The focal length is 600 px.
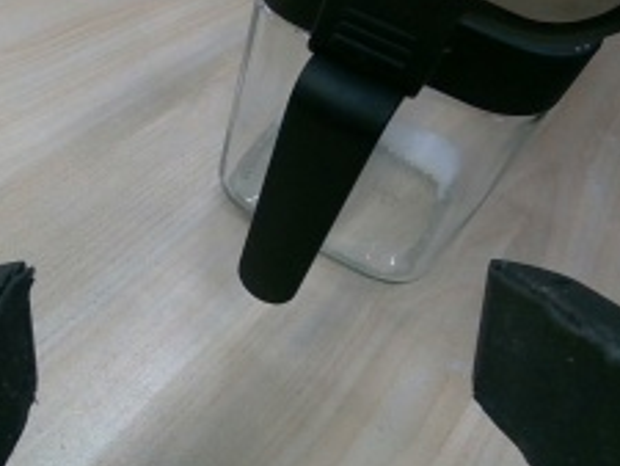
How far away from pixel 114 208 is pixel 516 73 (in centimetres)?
11.2

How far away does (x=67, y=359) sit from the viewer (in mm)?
139

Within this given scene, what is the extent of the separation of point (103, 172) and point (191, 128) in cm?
3.8

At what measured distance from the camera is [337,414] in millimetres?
151

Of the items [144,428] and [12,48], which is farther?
[12,48]

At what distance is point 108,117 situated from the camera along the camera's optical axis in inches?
7.78

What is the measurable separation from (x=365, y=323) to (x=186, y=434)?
60 mm

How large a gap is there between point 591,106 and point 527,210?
87mm

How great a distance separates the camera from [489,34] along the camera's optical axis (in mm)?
116

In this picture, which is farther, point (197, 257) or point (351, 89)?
point (197, 257)

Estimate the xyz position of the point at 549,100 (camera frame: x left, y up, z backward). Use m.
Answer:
(-0.048, 0.027, -0.131)

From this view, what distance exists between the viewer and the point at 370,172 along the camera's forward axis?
0.152 m

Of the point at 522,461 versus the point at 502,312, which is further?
the point at 522,461

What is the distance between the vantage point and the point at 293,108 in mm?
117

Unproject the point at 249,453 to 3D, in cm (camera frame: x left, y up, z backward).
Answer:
(1.4, -5.1, -13.7)

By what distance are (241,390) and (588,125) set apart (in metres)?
0.199

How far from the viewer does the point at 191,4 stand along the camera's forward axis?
0.258 m

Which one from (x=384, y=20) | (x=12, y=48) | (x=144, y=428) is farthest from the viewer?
(x=12, y=48)

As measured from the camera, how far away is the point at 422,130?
0.141 metres

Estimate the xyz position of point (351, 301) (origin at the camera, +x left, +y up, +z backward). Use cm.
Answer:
(-1.1, -2.0, -17.5)

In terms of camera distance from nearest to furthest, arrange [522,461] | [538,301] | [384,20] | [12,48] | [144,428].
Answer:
[538,301] < [384,20] < [144,428] < [522,461] < [12,48]

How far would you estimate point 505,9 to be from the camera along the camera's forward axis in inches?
3.92

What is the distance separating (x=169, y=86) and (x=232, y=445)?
135mm
